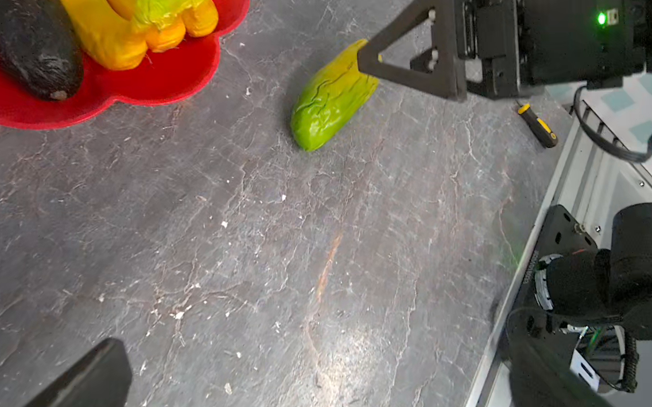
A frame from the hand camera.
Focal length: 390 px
Estimate depth: the surface at column 580, row 229. No need to be exact. 46 cm.
I wonder if the surface at column 359, row 149 is further away from the camera than the surface at column 197, row 355. (yes/no) Yes.
what depth is the surface at column 77, row 50 at
No need to be exact. 25 cm.
From where this photo was taken, how far away is the surface at column 562, row 380? No need to be exact. 8 cm.
What's the distance to the surface at column 382, row 316 from the camera position? No need to be exact. 33 cm.
